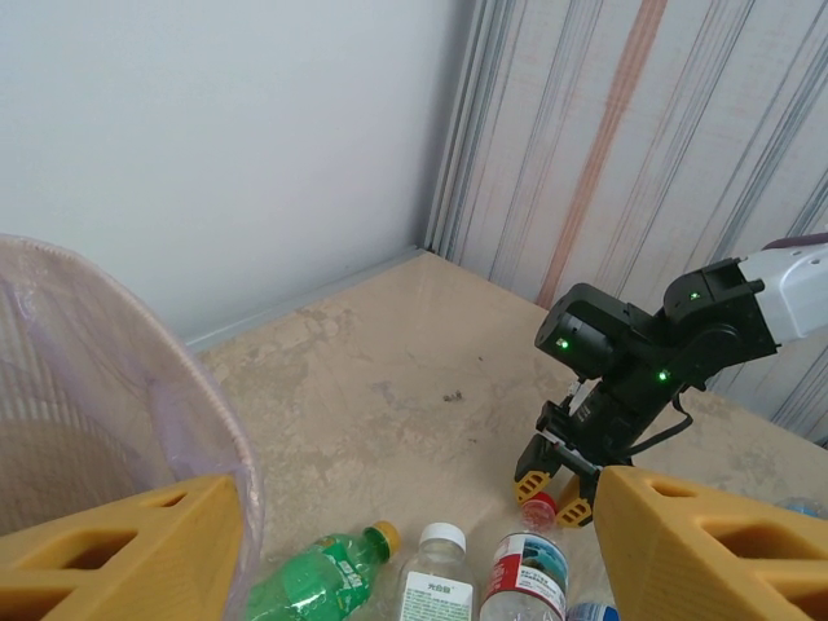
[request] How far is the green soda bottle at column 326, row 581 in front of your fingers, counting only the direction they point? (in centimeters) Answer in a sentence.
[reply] Depth-wise, along the approach, the green soda bottle at column 326, row 581 lies in front of the fingers by 17.3 centimeters.
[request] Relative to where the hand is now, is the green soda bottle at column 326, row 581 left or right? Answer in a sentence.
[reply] Compared with the jaws, the green soda bottle at column 326, row 581 is off to the left.
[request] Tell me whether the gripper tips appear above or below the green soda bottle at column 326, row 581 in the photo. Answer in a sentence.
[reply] In the photo, the gripper tips are above the green soda bottle at column 326, row 581.
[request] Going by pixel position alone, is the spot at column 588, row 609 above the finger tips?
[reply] No.
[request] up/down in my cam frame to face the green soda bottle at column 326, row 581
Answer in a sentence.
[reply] Seen from the hand camera, aiming at the green soda bottle at column 326, row 581 calls for a shift down.
